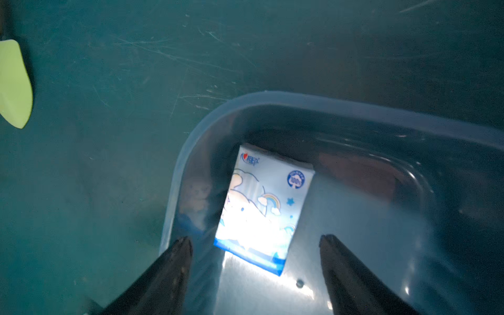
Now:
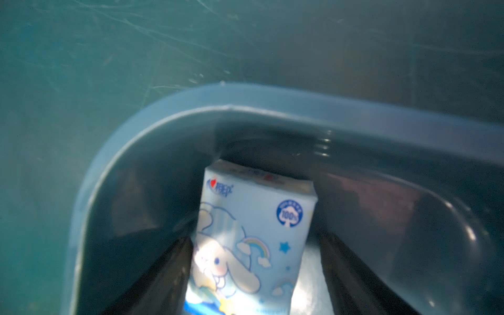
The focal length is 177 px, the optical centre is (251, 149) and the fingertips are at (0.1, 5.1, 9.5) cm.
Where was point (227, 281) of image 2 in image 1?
[248, 223]
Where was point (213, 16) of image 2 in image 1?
[222, 45]
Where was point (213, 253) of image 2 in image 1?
[240, 204]
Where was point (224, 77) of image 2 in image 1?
[231, 86]
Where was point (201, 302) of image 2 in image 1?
[227, 239]
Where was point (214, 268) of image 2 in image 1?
[240, 214]
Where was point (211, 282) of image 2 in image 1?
[237, 224]
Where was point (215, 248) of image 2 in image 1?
[242, 200]
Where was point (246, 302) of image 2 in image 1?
[259, 239]
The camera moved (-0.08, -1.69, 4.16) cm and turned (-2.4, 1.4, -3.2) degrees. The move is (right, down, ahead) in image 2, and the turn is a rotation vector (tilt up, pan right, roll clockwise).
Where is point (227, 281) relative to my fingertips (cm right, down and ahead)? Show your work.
Same point in image 1: (248, 223)
Lens distortion: small
With the camera's turn undone = (248, 223) rotated by (2.4, -1.4, 3.2) degrees = (240, 214)
Disparity in y = 214 - 281 = -67 px
Pixels from centre = 214 - 149 = 65 px
Depth = (focal length × move down - pixels from centre × move ahead) / disparity = (177 × (-1.69) - 65 × 4.16) / (-67) = (-299.13 - 270.4) / (-67) = -569.53 / (-67) = 8.5 cm
Right of the camera ≈ -1.2 cm
Down from the camera ≈ 5.9 cm
From the fingertips = (right, down, depth) - fingertips = (-1.2, 5.9, 8.5) - (0.1, 5.1, 9.5) = (-1.3, 0.8, -1.0) cm
Is that point where the fingertips would close? yes
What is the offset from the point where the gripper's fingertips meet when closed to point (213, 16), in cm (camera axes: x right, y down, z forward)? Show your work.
Same point in image 1: (222, 45)
Lens distortion: small
With the camera's turn undone = (222, 45) rotated by (2.4, -1.4, 3.2) degrees = (223, 33)
Disparity in y = 33 - 16 = 17 px
Pixels from centre = 33 - 149 = -116 px
Depth = (focal length × move down - pixels from centre × move ahead) / disparity = (177 × (-1.69) - (-116) × 4.16) / 17 = (-299.13 - (-482.56)) / 17 = 183.43 / 17 = 10.8 cm
Right of the camera ≈ -2.3 cm
Down from the camera ≈ -7.6 cm
From the fingertips = (right, down, depth) - fingertips = (-2.3, -7.6, 10.8) - (0.1, 5.1, 9.5) = (-2.4, -12.7, 1.3) cm
Is that point where the fingertips would close? no
